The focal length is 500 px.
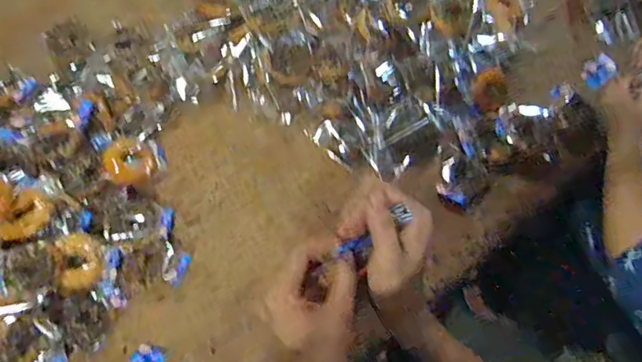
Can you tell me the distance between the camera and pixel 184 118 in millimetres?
987

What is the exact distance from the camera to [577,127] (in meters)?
0.931

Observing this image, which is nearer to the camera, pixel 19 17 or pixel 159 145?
pixel 159 145

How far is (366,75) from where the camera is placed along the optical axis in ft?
3.144

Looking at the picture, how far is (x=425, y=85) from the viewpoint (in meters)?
0.955

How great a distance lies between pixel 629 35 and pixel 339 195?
2.417 ft

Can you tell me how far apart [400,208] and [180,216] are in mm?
623

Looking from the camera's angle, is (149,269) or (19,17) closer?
(149,269)

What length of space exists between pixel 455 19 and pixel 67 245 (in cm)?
80.3

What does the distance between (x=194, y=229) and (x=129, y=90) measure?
11.50 inches

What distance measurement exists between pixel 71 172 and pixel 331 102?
48.1 cm

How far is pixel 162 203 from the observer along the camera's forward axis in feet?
3.093

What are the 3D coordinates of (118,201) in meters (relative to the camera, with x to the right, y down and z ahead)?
(-0.359, 0.034, 0.925)

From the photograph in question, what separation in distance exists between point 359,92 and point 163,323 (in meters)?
0.536

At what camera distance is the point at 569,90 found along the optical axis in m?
0.945

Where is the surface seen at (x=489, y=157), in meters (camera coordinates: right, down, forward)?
(0.320, -0.044, 0.924)

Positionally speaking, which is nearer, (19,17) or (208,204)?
(208,204)

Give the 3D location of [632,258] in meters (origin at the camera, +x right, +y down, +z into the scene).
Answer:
(0.517, 0.129, 0.798)

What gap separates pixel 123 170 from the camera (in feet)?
3.095

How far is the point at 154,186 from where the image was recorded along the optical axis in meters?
0.948

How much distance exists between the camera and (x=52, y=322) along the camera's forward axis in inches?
34.03
